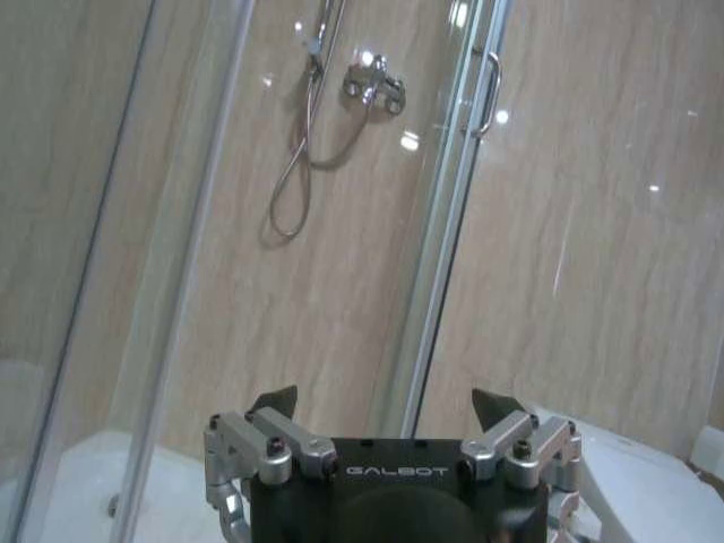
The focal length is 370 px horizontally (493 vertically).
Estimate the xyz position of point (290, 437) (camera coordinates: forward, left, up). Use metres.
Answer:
(0.145, 0.030, -0.047)

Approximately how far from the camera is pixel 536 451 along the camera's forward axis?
13.6cm

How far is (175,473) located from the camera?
42.71 inches

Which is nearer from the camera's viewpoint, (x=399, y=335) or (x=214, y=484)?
(x=214, y=484)

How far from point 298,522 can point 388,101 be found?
1205 mm

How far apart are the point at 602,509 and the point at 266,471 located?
35.14 inches

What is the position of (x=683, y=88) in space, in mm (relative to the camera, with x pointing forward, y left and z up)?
(1283, -1097, 484)

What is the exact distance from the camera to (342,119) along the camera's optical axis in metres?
1.21

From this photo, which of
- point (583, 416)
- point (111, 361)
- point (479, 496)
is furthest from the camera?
point (583, 416)

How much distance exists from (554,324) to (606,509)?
54.4cm

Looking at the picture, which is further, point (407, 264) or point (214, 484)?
point (407, 264)

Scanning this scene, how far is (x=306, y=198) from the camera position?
3.906ft

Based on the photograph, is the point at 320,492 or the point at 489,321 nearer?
the point at 320,492

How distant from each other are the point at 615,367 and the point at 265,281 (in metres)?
1.18

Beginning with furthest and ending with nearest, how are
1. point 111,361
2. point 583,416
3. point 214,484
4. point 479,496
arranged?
point 583,416 > point 111,361 > point 214,484 > point 479,496

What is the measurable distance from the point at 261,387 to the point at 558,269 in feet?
3.32

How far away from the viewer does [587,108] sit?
1259mm

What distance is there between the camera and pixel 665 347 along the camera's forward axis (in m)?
1.26

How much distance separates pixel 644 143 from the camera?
50.07 inches

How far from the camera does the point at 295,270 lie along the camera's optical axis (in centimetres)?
117.9

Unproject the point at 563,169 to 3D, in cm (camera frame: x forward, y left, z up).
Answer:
(125.3, -66.7, 27.0)

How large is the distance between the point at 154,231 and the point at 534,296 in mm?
1225

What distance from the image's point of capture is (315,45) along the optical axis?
3.735 feet
